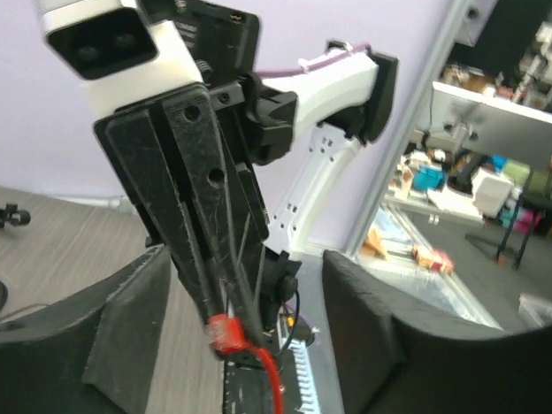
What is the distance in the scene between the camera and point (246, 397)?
0.496 meters

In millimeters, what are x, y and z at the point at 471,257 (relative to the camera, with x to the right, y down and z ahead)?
(1802, 471, 3641)

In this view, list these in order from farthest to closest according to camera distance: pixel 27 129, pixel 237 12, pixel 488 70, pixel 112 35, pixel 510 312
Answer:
pixel 510 312, pixel 488 70, pixel 27 129, pixel 237 12, pixel 112 35

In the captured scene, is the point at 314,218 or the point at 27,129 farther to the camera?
the point at 27,129

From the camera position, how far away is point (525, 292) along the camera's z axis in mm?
3296

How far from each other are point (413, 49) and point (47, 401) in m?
0.843

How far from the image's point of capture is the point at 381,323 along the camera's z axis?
0.085m

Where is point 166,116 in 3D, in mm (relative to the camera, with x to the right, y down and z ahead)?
(-51, -42, 175)

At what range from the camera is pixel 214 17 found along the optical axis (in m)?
0.237

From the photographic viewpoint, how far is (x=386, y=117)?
0.527m

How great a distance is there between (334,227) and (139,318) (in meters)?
0.836

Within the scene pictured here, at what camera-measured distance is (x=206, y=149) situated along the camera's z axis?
0.180 meters

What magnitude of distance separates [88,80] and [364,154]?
2.405 ft

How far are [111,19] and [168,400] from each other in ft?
1.454

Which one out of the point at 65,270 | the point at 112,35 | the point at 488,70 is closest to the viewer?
the point at 112,35

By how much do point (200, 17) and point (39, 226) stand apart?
0.612 meters

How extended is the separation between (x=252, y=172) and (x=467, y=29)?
87.8cm

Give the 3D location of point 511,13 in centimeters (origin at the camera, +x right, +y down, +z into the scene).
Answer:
(50.5, -41.5, 85.0)

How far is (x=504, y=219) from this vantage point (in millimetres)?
4322

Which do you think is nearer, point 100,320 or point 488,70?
point 100,320

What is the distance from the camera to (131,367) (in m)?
0.102

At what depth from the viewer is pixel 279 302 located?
0.590 m
